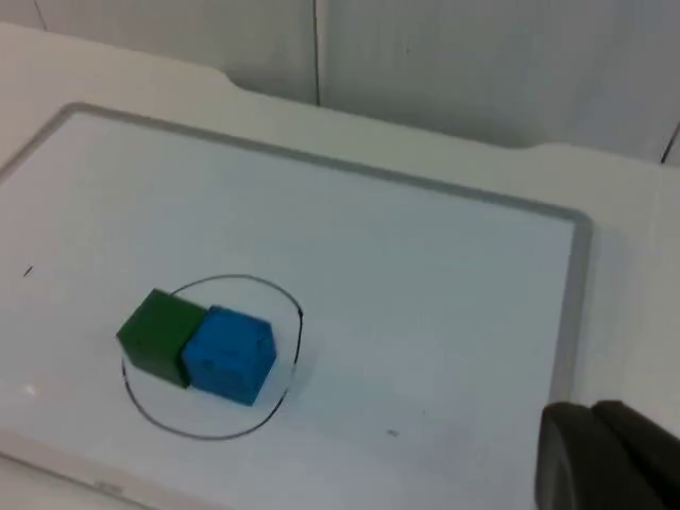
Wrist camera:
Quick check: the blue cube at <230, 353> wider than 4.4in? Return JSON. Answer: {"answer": false}
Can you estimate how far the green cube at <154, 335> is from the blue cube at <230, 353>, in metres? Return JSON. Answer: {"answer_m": 0.059}
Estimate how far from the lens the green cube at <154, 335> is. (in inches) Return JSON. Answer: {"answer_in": 18.5}
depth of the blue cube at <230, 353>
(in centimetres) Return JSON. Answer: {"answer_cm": 45.7}
